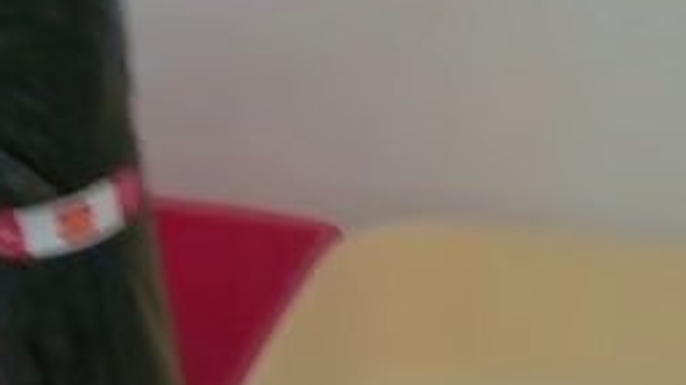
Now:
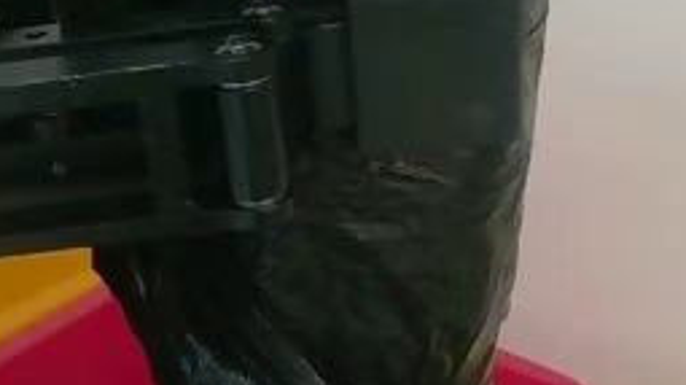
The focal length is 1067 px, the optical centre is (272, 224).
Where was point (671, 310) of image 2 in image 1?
[409, 157]
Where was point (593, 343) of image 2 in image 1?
[354, 198]
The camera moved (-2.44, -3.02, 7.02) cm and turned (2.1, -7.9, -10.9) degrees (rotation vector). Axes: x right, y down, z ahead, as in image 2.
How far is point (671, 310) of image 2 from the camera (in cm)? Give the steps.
Match in image 1: (409, 157)
Lens distortion: small
With the camera's turn undone = (409, 157) rotated by (-2.1, 7.9, 10.9) degrees = (568, 237)
Shift in x = 568 - 671 = -103 px
Pixels from centre = 568 - 272 = 296 px
Depth = (focal length * move right - pixels from centre * move ahead) / shift = (1067 * (-2.44) - 296 * 7.02) / (-103) = (-2603.48 - 2077.92) / (-103) = -4681.4 / (-103) = 45.5 cm
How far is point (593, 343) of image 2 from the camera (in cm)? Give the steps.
Match in image 1: (354, 198)
Lens distortion: small
With the camera's turn undone = (354, 198) rotated by (-2.1, 7.9, 10.9) degrees = (503, 267)
Shift in x = 503 - 593 = -90 px
Pixels from centre = 503 - 272 = 231 px
Depth = (focal length * move right - pixels from centre * move ahead) / shift = (1067 * (-2.44) - 231 * 7.02) / (-90) = (-2603.48 - 1621.62) / (-90) = -4225.1 / (-90) = 46.9 cm
